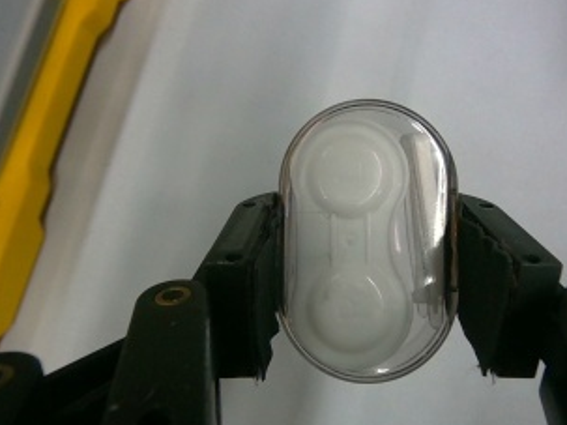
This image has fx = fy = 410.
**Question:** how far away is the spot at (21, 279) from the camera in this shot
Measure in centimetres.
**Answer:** 21.8 centimeters

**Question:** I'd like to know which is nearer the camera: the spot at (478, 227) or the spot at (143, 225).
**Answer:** the spot at (478, 227)

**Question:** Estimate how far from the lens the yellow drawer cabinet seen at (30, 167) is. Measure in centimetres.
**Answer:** 21.1 centimeters

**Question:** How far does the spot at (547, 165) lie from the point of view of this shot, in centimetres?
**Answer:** 19.3 centimeters

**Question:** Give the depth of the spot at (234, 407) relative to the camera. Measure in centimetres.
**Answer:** 19.8 centimeters

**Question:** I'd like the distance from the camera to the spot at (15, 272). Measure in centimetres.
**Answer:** 21.4 centimeters

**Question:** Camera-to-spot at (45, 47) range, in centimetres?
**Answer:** 21.2 centimeters

